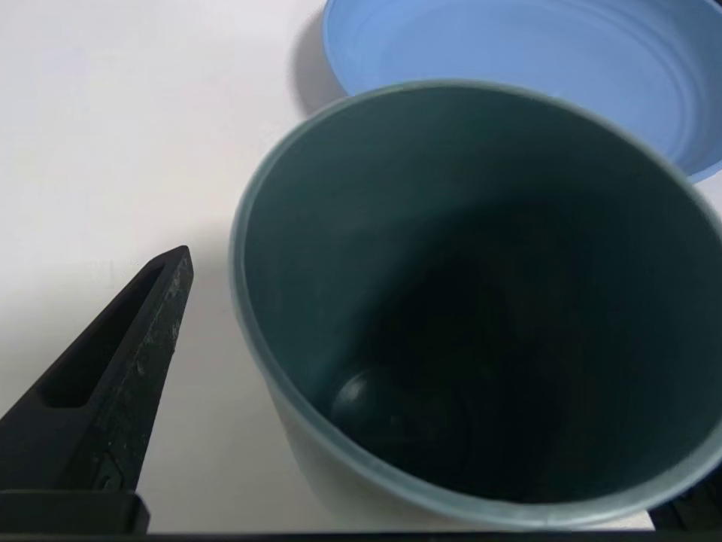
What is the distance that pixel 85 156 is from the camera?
0.220 m

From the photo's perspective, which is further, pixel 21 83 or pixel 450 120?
pixel 21 83

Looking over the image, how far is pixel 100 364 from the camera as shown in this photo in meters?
0.081

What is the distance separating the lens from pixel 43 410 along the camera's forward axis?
0.070 meters

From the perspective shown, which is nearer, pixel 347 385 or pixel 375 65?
pixel 347 385

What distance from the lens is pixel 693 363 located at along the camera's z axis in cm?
7.2

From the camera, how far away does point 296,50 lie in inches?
10.66

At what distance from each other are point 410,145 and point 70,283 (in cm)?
15.4

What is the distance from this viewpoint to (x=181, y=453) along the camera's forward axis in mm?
152

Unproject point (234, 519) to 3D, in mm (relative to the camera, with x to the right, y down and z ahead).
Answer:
(-38, 75, 143)

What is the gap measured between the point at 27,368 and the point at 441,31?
0.261m

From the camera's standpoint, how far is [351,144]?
9.3 cm

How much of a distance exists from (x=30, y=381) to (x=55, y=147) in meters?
0.119

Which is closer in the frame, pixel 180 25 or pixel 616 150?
pixel 616 150

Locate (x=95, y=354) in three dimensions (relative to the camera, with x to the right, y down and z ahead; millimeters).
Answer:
(-47, 15, 83)

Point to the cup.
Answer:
(496, 301)

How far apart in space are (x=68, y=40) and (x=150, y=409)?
0.891 feet

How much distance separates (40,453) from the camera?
2.49 inches
